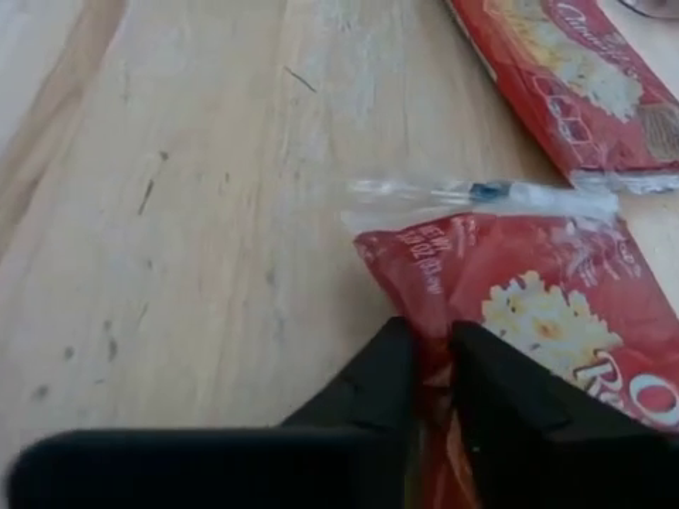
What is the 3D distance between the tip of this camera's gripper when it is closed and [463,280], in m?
0.02

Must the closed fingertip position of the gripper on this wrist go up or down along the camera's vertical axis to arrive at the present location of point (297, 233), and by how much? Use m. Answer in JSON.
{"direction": "up", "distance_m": 0.025}

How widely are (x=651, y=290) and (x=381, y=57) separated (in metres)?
0.12

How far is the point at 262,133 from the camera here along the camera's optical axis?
13.8 cm

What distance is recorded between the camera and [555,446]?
52mm

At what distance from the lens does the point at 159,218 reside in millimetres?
116

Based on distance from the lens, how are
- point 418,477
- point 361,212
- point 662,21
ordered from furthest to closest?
1. point 662,21
2. point 361,212
3. point 418,477

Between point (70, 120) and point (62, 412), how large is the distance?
2.87 inches

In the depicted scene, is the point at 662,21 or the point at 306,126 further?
the point at 662,21

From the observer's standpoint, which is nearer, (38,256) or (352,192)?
(38,256)

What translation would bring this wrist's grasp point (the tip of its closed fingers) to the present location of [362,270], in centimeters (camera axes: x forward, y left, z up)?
(1.7, 1.5, 1.5)

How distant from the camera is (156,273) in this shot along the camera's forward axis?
0.11 metres

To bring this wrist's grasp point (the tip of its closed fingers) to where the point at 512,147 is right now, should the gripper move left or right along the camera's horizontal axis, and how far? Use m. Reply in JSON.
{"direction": "right", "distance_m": 0.045}

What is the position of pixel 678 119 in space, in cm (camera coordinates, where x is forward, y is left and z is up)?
(18.8, -15.1, 6.0)

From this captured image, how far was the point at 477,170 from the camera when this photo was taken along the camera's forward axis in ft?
0.52

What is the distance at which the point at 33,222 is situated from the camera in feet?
0.35

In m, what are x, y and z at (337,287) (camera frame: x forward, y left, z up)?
(0.120, 0.000, -0.009)

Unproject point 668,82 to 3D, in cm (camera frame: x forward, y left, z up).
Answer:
(23.9, -18.6, 9.7)

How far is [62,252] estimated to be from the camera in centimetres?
10.6

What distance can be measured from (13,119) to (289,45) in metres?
0.09

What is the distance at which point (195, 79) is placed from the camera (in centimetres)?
14.1

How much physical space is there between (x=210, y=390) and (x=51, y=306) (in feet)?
0.12

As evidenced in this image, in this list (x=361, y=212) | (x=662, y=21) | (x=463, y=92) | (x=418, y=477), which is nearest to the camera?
(x=418, y=477)

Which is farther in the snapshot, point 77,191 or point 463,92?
point 463,92

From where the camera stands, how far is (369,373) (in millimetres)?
75

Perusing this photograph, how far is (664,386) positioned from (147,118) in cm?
15.7
